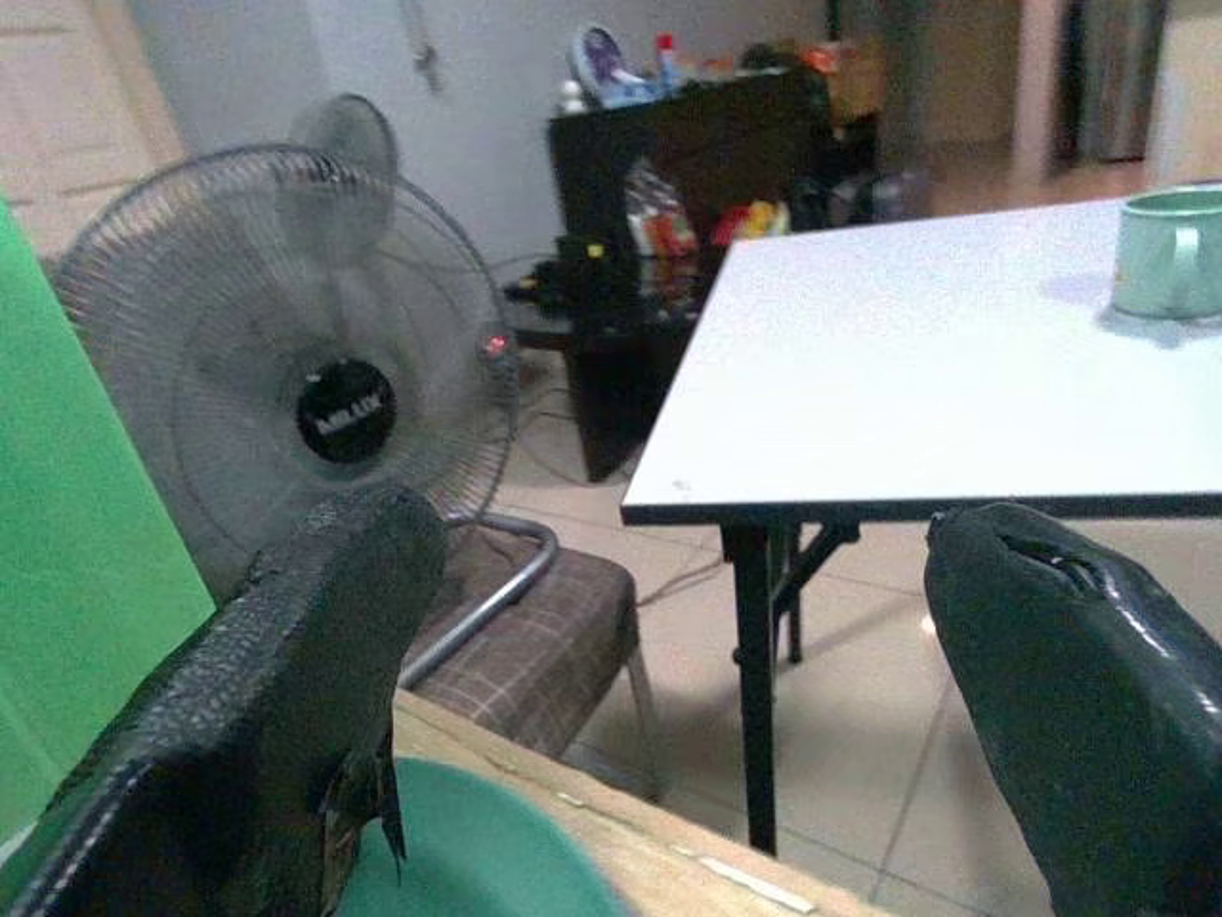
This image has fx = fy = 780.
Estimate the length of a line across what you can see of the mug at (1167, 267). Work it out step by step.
Physical span ≈ 9.4 cm
Edge pixels: (1167, 190), (1167, 318)
Span in the image = 318 − 190 = 128 px
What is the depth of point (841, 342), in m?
0.630
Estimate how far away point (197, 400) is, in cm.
60.7
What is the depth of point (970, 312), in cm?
63.9
